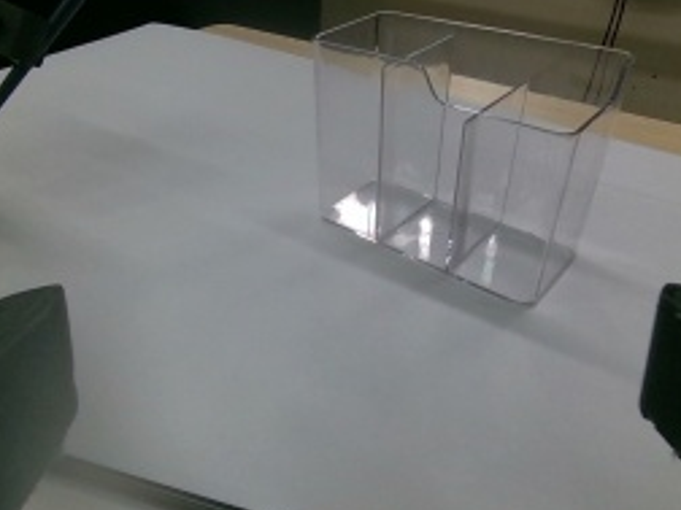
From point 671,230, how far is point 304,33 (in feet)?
4.20

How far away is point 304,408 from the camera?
0.22 meters

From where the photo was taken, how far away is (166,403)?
225 millimetres

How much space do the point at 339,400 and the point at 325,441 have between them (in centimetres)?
1.9

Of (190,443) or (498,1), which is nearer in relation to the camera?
(190,443)

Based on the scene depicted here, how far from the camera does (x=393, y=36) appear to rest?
30.0 centimetres

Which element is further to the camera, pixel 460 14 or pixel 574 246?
pixel 460 14

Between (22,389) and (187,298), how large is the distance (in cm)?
20.8

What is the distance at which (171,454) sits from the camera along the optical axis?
0.21 meters

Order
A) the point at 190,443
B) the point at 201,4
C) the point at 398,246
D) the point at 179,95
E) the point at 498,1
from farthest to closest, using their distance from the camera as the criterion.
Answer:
the point at 498,1 → the point at 201,4 → the point at 179,95 → the point at 398,246 → the point at 190,443

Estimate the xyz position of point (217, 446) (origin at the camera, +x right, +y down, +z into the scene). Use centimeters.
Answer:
(-4.5, 7.0, 20.9)

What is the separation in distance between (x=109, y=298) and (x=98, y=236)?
58 millimetres

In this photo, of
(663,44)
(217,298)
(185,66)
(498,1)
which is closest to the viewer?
(217,298)

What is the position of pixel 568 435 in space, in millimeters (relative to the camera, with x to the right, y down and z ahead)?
(81, 65, 214)

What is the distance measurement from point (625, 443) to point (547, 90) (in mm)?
155

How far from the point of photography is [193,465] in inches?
7.98

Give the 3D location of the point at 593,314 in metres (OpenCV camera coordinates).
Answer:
(0.111, 0.026, 0.267)

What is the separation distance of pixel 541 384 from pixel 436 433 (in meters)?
0.05

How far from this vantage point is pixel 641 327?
0.851ft

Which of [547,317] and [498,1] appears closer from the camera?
[547,317]

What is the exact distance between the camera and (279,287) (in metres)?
0.28

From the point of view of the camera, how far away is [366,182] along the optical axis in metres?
0.29

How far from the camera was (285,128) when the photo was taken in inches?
16.86
